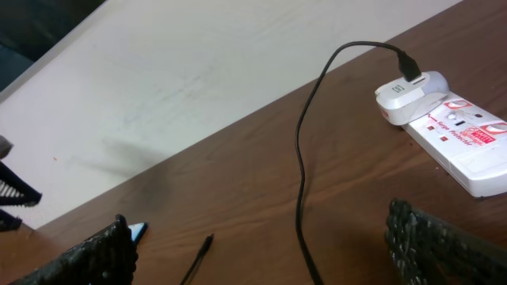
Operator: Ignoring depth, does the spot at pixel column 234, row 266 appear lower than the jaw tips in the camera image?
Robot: yes
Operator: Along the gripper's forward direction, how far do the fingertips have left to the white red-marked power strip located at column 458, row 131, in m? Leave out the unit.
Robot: 0.157
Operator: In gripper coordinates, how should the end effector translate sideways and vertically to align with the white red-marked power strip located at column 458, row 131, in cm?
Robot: right by 19.9 / down by 2.2
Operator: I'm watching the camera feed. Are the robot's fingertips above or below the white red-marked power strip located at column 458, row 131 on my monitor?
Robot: below
